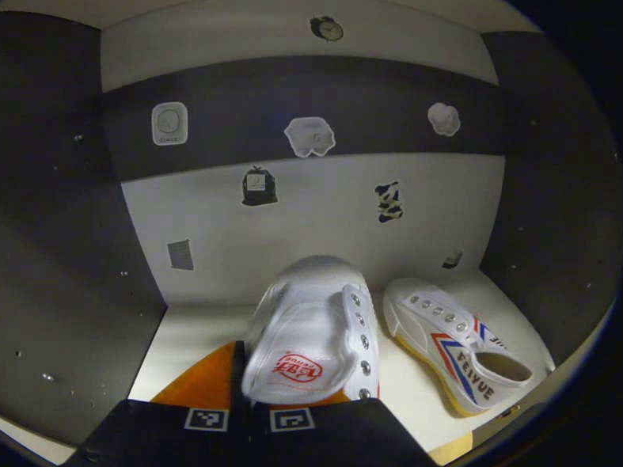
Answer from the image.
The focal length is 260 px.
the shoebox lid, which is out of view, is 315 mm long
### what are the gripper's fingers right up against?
a white shoe

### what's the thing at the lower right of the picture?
it's a white sneaker with red and blue stripes on its side.

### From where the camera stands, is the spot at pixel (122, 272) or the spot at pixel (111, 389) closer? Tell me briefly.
The spot at pixel (111, 389), by the look of it.

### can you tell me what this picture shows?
a gripper with orange fingers is at a white shoe, with another one beside it, inside a grey and white box-like space with stickers on the back wall.

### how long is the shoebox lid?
315 mm

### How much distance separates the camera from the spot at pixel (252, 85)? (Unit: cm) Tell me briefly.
18.4 centimeters, roughly.

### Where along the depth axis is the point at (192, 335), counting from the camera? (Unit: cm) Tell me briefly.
25.6 centimeters from the camera.

